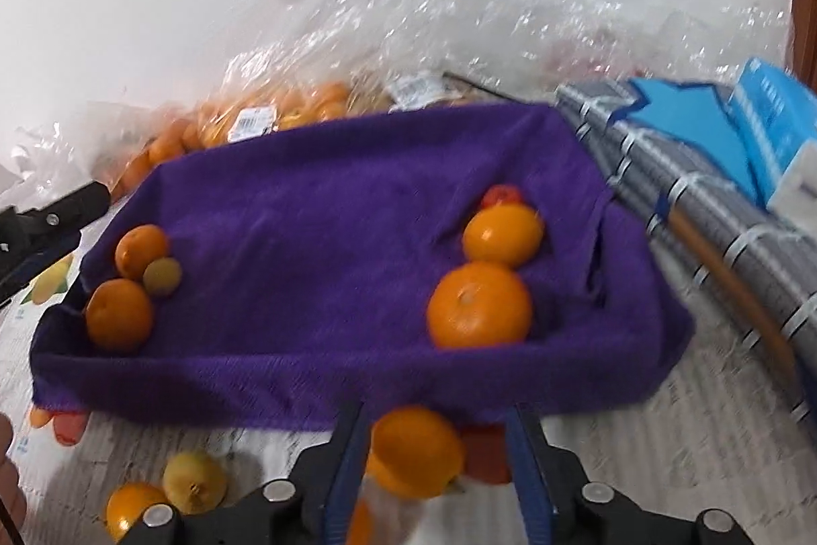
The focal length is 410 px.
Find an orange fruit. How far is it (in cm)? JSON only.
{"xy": [480, 304], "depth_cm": 14.9}
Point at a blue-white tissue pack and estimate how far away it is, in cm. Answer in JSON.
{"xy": [767, 110], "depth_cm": 18.5}
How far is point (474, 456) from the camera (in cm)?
14.8
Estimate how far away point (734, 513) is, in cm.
11.4
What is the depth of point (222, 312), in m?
0.20
